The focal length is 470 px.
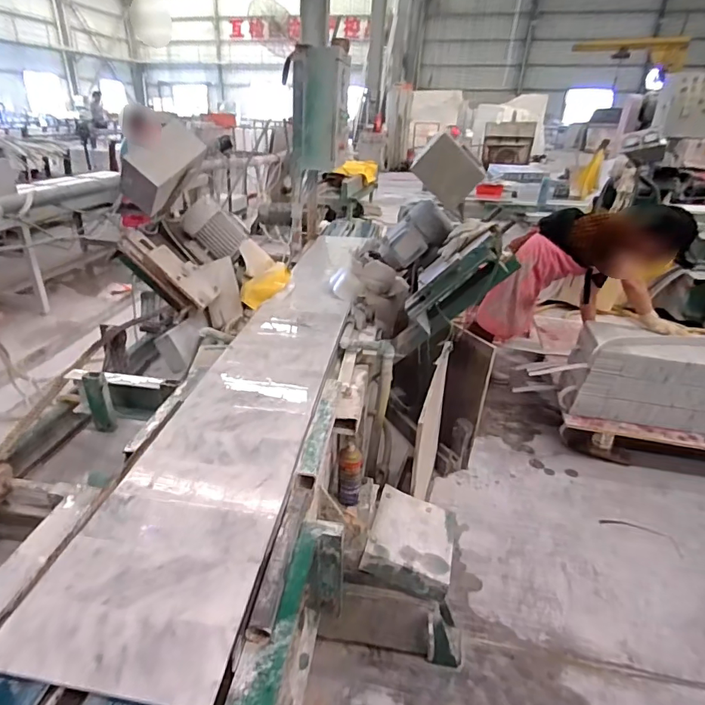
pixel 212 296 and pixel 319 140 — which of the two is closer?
pixel 212 296

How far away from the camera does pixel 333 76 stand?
2116mm

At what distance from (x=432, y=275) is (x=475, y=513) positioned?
0.933m

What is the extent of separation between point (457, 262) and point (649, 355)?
1033 millimetres

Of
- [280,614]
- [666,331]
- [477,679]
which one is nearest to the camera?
[280,614]

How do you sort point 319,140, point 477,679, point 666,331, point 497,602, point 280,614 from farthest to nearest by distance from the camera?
point 319,140, point 666,331, point 497,602, point 477,679, point 280,614

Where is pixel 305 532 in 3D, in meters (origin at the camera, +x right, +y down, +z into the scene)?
(-0.081, 0.305, 0.777)

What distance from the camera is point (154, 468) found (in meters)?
0.861

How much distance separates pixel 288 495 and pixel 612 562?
1324 millimetres

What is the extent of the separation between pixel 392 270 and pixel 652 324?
48.58 inches

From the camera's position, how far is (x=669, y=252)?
2.108 meters

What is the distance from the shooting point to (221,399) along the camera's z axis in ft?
3.537

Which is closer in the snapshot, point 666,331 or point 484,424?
point 666,331

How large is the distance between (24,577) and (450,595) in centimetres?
121.2

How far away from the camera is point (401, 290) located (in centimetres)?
166.3

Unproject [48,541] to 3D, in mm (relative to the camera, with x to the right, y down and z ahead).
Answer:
(-507, 314, 736)

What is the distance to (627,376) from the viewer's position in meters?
1.933

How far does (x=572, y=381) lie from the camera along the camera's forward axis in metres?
2.142

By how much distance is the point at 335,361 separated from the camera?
54.30 inches

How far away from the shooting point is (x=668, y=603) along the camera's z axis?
4.742ft

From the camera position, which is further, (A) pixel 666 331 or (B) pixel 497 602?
(A) pixel 666 331

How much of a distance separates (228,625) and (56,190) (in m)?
2.420

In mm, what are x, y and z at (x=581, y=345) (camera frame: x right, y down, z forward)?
(990, -27, 2096)
